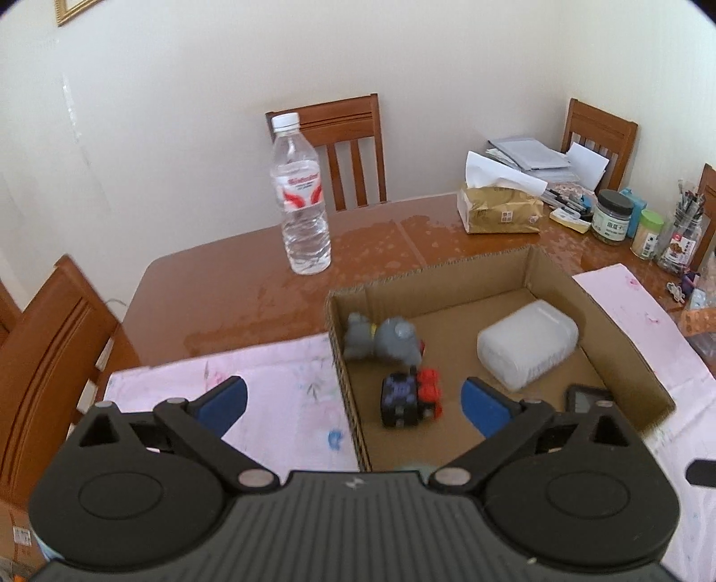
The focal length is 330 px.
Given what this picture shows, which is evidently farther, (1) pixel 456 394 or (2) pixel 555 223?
(2) pixel 555 223

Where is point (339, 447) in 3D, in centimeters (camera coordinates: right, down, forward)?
(-1.3, 13.0, 27.6)

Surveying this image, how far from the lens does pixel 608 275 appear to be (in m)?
0.39

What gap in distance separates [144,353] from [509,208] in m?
0.58

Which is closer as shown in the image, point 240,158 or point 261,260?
point 261,260

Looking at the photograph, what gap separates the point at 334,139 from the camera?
3.447ft

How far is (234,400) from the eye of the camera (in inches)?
4.90

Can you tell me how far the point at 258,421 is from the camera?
301 mm

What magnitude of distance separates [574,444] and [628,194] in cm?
62.8

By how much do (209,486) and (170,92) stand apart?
125.0 centimetres

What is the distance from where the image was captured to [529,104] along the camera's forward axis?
1113mm

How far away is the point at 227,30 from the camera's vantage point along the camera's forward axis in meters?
0.76

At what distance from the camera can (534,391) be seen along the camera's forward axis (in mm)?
268

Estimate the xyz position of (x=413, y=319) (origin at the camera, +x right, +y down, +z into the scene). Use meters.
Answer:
(0.066, 0.021, 0.370)

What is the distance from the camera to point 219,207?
117.4 centimetres

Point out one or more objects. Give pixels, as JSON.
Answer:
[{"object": "box", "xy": [345, 358]}]

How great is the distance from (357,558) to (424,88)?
4.330 feet

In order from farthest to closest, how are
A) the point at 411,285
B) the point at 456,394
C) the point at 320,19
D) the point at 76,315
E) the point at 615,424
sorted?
the point at 320,19, the point at 76,315, the point at 411,285, the point at 456,394, the point at 615,424
